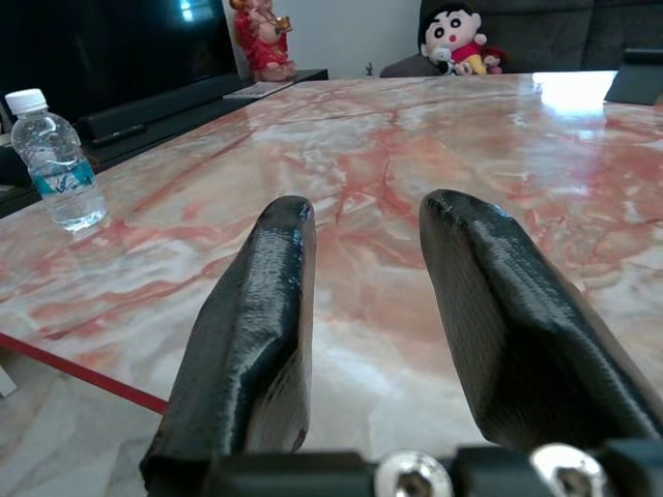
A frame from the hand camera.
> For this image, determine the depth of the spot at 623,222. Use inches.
12.9
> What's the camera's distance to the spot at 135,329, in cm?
28.6
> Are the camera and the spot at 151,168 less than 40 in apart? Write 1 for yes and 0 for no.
1
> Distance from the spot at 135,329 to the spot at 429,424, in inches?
7.9
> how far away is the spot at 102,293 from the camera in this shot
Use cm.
32.9
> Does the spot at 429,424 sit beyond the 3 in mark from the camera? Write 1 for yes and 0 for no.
1
